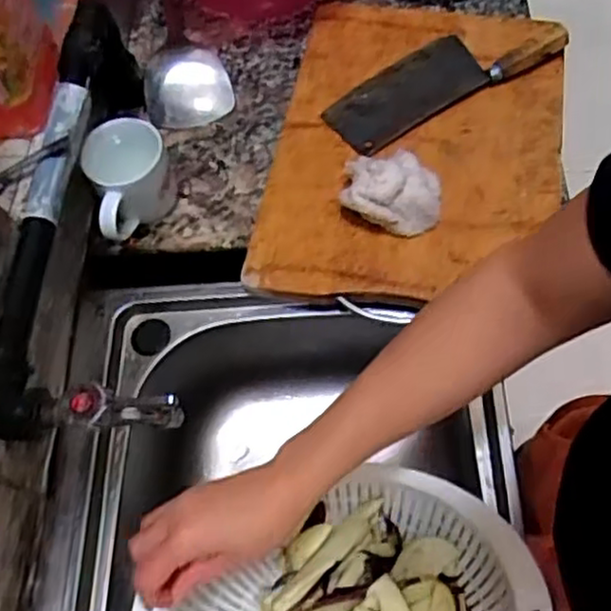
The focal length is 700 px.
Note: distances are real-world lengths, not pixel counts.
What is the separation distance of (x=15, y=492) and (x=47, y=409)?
0.349ft

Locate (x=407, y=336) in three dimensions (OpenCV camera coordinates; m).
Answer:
(0.064, 0.019, 0.435)

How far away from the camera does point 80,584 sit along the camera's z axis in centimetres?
60.3

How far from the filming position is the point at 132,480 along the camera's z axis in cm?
76.6

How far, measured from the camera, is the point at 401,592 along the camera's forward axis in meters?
0.540

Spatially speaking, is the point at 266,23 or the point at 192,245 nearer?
the point at 192,245

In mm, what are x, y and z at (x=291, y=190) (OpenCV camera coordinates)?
(-13, -113, 689)

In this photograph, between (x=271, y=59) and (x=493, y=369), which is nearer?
(x=493, y=369)

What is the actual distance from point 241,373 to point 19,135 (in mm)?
318

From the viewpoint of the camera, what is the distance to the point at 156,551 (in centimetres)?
47.1

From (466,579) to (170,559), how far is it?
0.767 feet

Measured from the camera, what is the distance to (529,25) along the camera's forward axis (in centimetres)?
76.6

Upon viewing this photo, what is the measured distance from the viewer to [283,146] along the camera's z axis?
0.725 m

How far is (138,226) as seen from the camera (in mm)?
716

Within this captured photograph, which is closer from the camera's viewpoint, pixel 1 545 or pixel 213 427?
pixel 1 545

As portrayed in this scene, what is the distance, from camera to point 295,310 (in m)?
0.689

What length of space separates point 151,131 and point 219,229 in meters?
0.117

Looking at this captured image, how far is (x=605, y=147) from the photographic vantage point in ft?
7.190

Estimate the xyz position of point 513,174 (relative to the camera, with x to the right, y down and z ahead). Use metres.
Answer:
(0.211, -0.132, 0.684)

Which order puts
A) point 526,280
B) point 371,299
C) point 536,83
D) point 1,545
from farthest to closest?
point 536,83, point 371,299, point 1,545, point 526,280

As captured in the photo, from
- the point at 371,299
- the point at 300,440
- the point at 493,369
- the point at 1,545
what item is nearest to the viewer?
the point at 493,369

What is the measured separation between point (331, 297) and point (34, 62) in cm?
32.4
